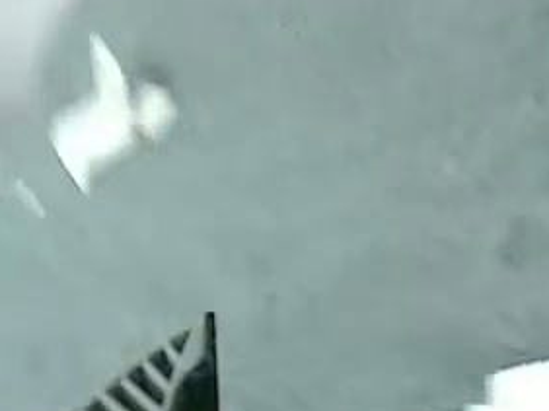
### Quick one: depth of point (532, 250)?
Around 0.283 m.

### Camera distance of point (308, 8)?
Around 0.396 m.

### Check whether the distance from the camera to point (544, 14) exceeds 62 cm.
No.

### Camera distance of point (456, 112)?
Around 0.325 m.

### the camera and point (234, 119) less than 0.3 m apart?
No.

